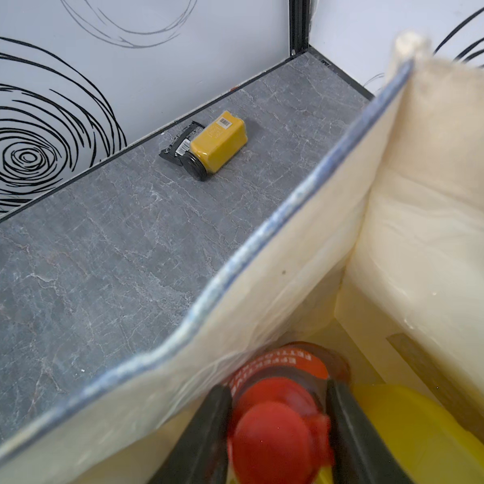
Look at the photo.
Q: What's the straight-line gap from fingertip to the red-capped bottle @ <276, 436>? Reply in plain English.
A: Measured at the fingertips, my distance to the red-capped bottle @ <276, 436> is 28 mm.
